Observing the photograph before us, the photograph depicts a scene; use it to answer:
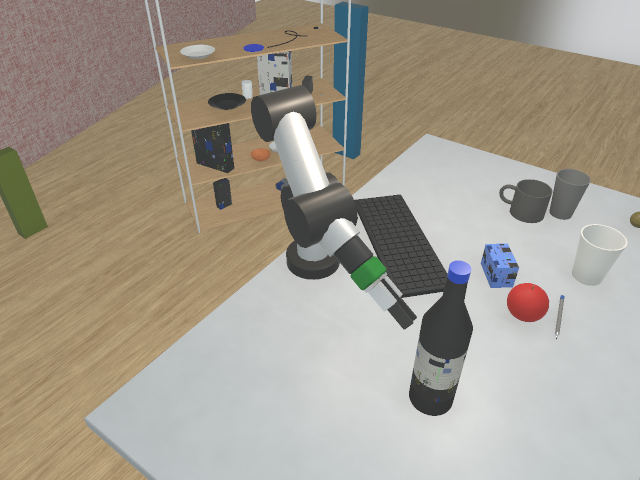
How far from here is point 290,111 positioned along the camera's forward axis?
39.43 inches

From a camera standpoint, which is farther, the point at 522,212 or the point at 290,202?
the point at 522,212

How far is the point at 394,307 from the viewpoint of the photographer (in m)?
0.898

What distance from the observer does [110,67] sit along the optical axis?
3.777m

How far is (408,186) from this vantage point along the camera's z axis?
56.05 inches

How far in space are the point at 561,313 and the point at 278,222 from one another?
6.328 ft

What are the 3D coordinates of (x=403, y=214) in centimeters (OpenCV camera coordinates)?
(20.8, -6.4, 129.3)

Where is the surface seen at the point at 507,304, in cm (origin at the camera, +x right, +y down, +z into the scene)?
(37.4, 12.9, 103.2)

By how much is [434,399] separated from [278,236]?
194.4 cm

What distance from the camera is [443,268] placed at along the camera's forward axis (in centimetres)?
114.0

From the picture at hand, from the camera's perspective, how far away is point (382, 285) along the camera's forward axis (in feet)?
2.942

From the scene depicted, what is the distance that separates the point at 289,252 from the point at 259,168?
1603mm

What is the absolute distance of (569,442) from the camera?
83.5 centimetres

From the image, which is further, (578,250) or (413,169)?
(413,169)

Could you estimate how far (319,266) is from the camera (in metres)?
1.114

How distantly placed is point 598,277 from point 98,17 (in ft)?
11.905

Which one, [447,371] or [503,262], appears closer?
[447,371]
